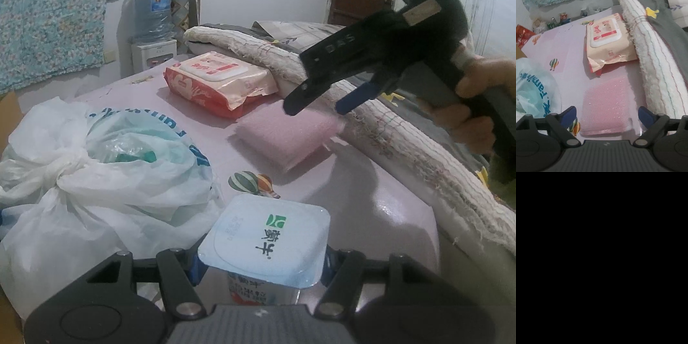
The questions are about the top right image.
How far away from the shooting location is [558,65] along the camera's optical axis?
344 mm

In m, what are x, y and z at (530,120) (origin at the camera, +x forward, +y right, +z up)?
(0.073, -0.052, -0.025)

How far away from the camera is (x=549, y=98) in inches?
9.38

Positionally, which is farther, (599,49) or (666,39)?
(599,49)

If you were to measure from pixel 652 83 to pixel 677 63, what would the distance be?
5.6cm

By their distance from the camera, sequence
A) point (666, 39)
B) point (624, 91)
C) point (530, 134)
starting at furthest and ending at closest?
1. point (624, 91)
2. point (666, 39)
3. point (530, 134)

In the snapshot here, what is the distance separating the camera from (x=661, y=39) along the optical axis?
182 millimetres

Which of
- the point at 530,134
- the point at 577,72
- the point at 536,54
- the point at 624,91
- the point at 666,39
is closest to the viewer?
the point at 530,134

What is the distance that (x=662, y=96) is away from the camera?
0.476 feet

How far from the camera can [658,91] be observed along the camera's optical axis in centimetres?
15.2

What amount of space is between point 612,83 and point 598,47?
8.7 cm

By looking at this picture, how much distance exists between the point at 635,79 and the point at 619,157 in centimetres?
20.9

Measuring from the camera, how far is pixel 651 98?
15.9 centimetres

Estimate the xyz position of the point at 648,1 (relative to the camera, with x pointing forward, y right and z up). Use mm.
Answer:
(276, 142, 263)

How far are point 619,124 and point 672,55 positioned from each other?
0.152m

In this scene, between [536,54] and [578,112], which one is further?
[536,54]

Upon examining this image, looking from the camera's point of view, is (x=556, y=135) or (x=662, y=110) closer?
(x=556, y=135)

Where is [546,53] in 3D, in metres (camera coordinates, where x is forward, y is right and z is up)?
(0.408, -0.216, 0.124)

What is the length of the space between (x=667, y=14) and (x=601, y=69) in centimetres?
23.1

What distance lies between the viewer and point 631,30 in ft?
0.755

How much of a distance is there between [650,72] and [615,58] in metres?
0.105

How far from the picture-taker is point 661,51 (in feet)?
0.558

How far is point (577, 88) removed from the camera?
0.274 metres
